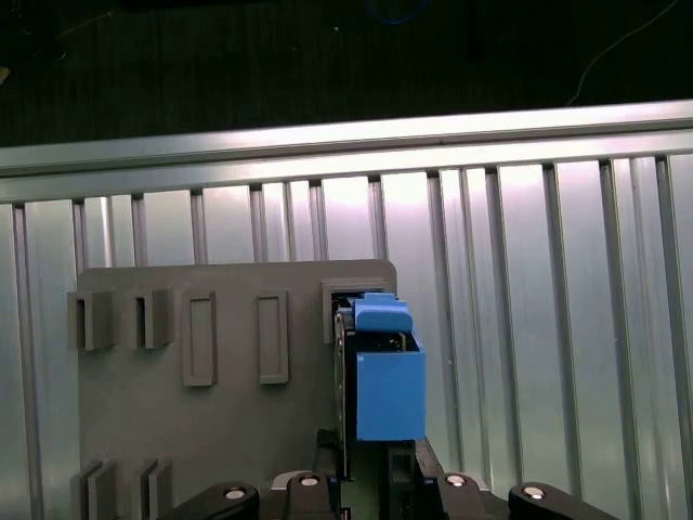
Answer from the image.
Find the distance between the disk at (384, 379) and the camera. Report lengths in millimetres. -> 119 mm
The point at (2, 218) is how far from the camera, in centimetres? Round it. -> 28 cm
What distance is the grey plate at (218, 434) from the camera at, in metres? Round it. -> 0.27 m
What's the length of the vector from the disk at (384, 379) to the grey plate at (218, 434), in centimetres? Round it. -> 20 cm
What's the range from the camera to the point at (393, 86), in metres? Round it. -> 1.10 m
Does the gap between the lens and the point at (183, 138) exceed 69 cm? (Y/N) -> N
